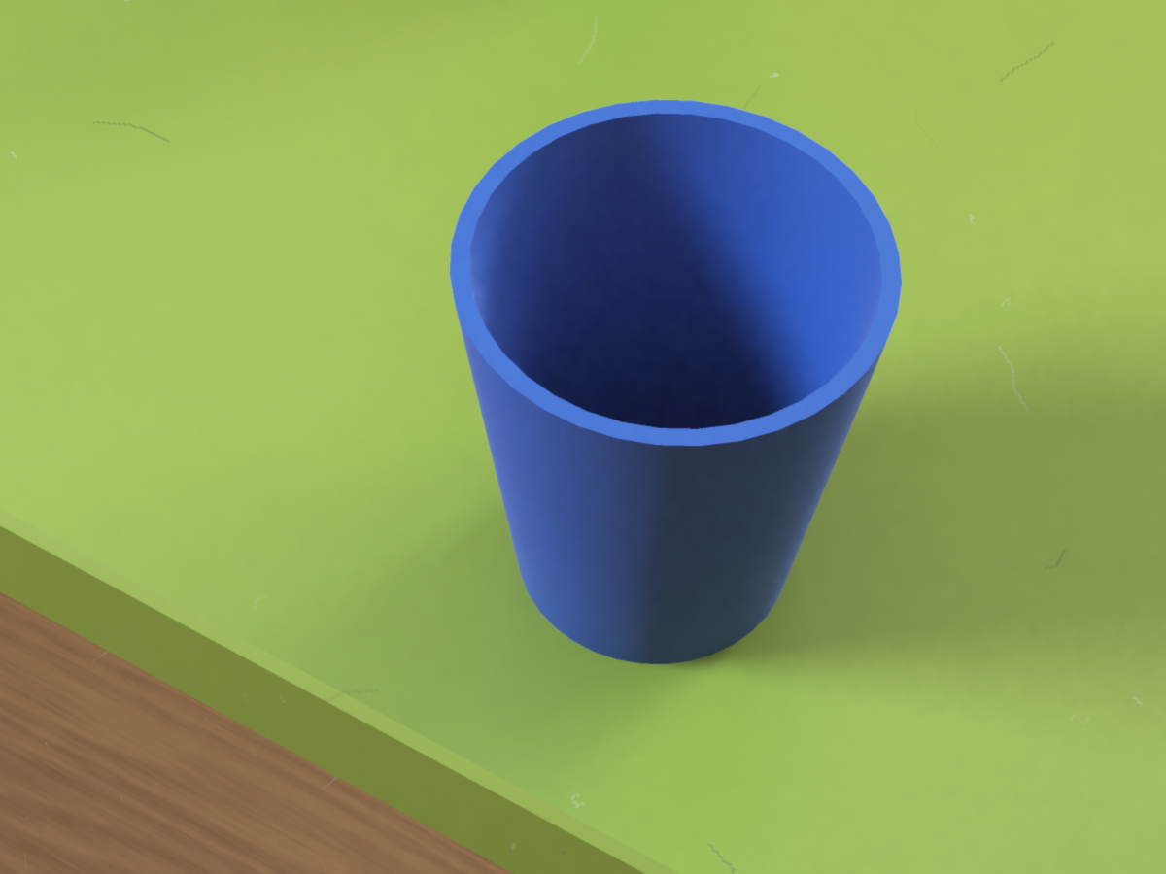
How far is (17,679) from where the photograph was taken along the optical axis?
4.972 feet

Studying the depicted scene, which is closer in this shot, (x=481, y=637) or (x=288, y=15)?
(x=481, y=637)

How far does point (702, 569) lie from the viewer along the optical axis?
40.0 cm

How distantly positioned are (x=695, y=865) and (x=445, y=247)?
0.14 metres

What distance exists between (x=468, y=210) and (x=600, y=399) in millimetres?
66

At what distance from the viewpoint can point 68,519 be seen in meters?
0.45

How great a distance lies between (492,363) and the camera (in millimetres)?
371

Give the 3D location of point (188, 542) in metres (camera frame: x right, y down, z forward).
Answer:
(-0.070, 0.019, 0.444)

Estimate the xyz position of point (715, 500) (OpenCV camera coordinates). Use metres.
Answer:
(0.020, 0.010, 0.379)

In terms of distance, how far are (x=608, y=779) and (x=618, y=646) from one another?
0.02m

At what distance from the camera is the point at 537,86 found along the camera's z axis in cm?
51.2

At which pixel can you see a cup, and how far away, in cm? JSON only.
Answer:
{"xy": [668, 328], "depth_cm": 43.5}

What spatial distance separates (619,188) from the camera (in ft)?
1.35

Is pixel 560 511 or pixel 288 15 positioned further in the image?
pixel 288 15

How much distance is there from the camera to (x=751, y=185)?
40.8 centimetres

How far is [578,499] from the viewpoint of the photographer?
15.15 inches

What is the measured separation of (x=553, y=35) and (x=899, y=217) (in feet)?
0.28
